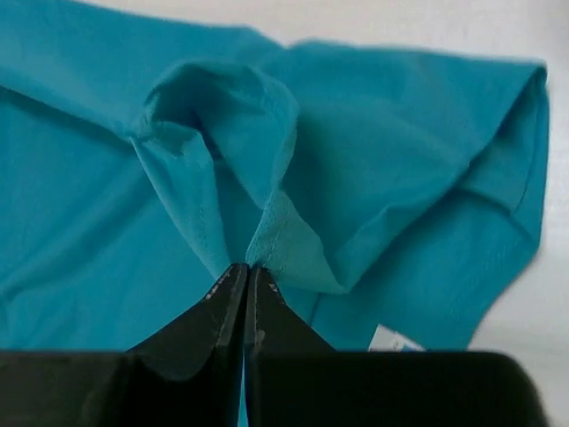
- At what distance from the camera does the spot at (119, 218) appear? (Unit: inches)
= 12
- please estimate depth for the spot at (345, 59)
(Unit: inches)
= 10
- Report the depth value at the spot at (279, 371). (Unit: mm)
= 35
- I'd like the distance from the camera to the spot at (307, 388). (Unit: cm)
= 3
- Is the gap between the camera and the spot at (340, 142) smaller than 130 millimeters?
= no
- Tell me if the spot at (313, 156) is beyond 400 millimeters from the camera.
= no
